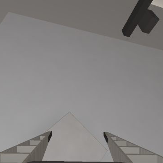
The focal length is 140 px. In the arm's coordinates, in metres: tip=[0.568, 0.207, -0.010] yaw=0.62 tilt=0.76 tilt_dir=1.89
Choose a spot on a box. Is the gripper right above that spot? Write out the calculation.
Box: pixel (72, 142)
Where the gripper would land, going straight down: (66, 147)
Gap right in the image ≈ 0.010 m
Gap up in the image ≈ 0.009 m
Image right, in the arm's axes = (cos(yaw), sin(yaw)) = (cos(0.62), sin(0.62)) = (0.814, 0.581)
Image up, in the arm's axes = (-sin(yaw), cos(yaw)) = (-0.581, 0.814)
Move = gap right × image right + gap up × image up = 0.010 × (0.814, 0.581) + 0.009 × (-0.581, 0.814) = (0.003, 0.013) m
New position = tip + move = (0.568, 0.207) + (0.003, 0.013) = (0.571, 0.220) m
Distance to move = √(0.003² + 0.013²) = 0.013 m
Lined up (within 0.02 m)? 0.013 < 0.02, so yes
